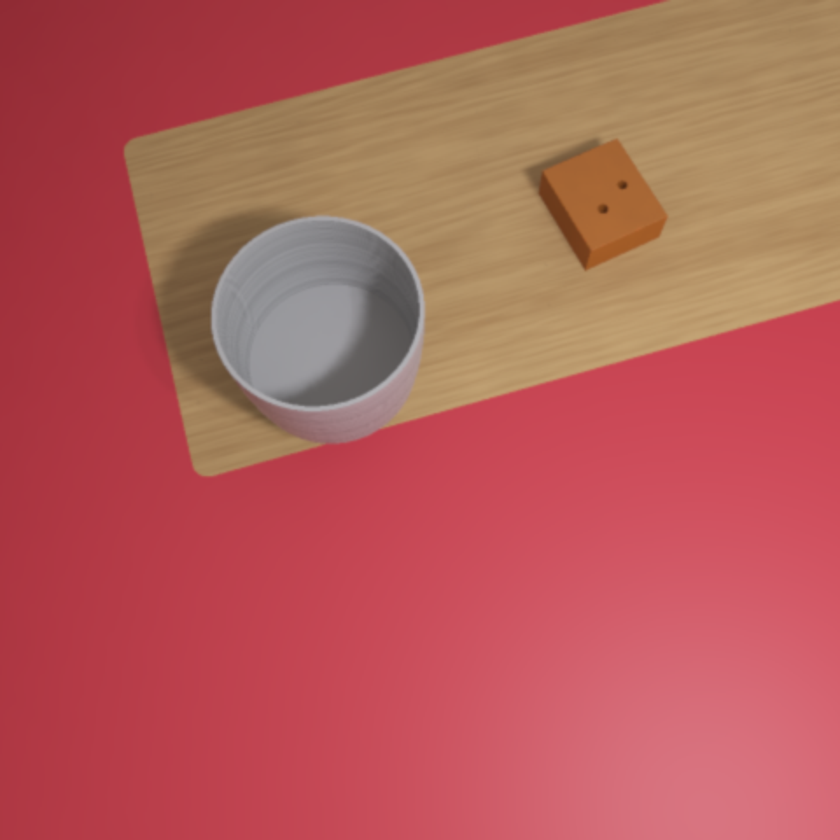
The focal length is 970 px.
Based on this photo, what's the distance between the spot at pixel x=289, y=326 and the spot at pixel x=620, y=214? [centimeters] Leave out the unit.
21.3
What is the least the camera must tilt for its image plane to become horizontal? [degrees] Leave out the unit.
19
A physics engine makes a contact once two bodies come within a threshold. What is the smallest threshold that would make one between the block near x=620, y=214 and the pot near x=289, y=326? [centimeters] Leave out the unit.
11.3
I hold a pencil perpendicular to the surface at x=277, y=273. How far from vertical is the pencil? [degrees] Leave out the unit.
85
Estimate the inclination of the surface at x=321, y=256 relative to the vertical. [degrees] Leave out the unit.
5
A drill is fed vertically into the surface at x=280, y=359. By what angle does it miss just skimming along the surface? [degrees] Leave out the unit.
90
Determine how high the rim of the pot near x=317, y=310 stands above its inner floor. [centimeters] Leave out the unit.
6.9
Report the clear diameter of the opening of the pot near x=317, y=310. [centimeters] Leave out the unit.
11.0
